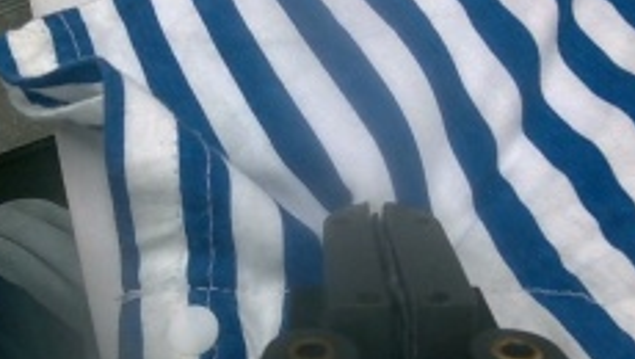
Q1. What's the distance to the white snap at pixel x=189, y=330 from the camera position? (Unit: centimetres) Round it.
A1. 11 centimetres

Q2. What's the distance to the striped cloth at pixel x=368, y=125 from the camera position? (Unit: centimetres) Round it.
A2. 15 centimetres

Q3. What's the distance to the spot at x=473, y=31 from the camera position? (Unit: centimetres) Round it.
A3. 17 centimetres

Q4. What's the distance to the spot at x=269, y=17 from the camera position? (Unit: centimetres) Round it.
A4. 17 centimetres

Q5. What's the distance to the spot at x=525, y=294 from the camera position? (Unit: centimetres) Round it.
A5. 12 centimetres

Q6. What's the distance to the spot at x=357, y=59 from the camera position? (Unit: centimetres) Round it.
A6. 16 centimetres

